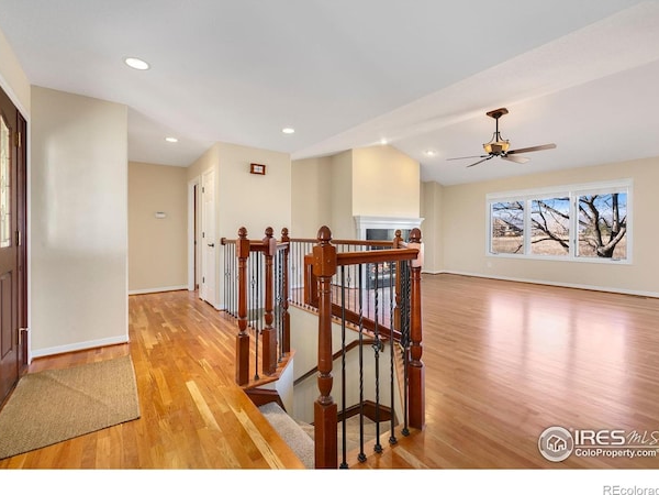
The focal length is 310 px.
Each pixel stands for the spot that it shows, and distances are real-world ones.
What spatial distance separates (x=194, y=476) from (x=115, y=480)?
1.08 ft

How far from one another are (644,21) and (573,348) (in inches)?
106

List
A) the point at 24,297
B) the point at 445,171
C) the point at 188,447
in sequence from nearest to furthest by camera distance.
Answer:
the point at 188,447
the point at 24,297
the point at 445,171

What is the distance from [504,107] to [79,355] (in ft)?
19.3

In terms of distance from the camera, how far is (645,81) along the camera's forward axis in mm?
3855

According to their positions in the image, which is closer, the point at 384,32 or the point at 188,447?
the point at 188,447

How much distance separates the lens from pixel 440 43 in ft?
7.18

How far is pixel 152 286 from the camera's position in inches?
215

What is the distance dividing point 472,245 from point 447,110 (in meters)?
5.20

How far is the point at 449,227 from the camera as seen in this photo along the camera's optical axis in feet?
28.8

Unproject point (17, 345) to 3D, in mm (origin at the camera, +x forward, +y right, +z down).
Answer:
(2301, -2375, 746)

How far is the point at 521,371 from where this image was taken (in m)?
2.61

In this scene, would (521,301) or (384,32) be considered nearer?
(384,32)

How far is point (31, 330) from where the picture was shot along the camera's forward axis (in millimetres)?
2651

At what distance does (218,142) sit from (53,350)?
299cm

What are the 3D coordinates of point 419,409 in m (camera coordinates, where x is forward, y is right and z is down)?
(1.83, 0.52, 0.95)

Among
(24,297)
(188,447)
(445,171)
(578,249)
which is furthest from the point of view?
(445,171)

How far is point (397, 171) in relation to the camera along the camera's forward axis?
709cm

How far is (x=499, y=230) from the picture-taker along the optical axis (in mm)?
7790

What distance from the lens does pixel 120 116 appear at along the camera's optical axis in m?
3.05

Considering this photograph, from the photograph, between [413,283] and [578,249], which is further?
[578,249]

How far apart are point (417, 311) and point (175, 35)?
7.76 ft

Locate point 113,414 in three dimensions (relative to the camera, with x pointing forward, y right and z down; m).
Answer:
(1.87, -1.32, 1.02)
